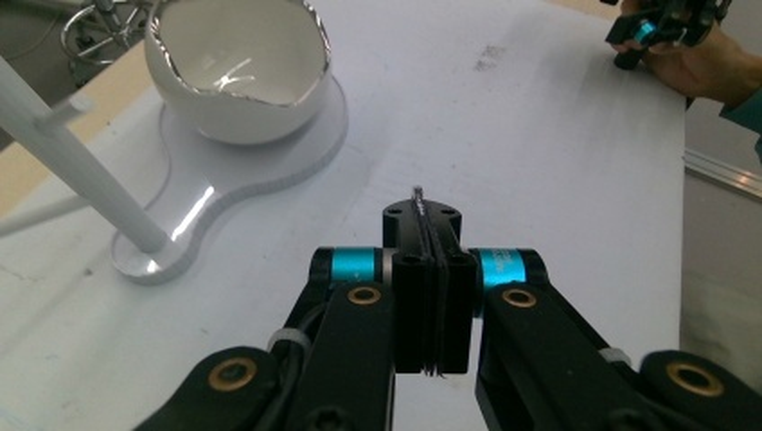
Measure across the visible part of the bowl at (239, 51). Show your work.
Actual size ≈ 12.5 cm
Edge pixels: (150, 72), (329, 72)
Size in pixels = 329 − 150 = 179 px
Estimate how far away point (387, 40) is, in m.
0.43
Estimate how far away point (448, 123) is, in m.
0.38
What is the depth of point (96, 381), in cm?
24.4
